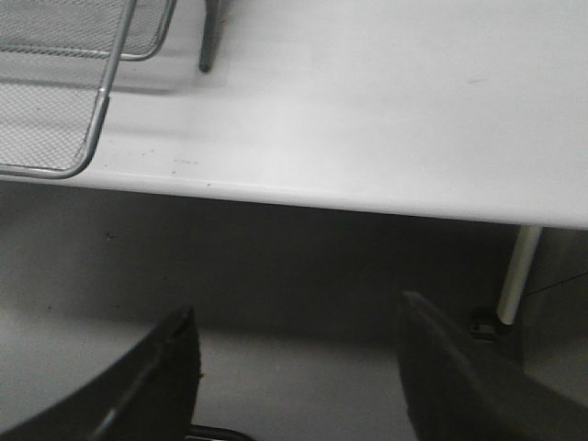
Seen from the camera, the table leg at (516, 275) lies at a depth of 85.9 cm.
Comparing how far the point at (424, 278) and the point at (171, 152) are from the camera, the nearer is the point at (171, 152).
The point at (424, 278) and the table leg at (516, 275) sit about 26.1 cm from each other.
The point at (250, 352) sits 105.6 cm from the camera.
The depth of the point at (333, 142) is 38.8 cm.
The camera's distance to the point at (380, 362) comes out to 103.9 cm.
Seen from the camera, the point at (345, 265) lies at a depth of 111.6 cm.
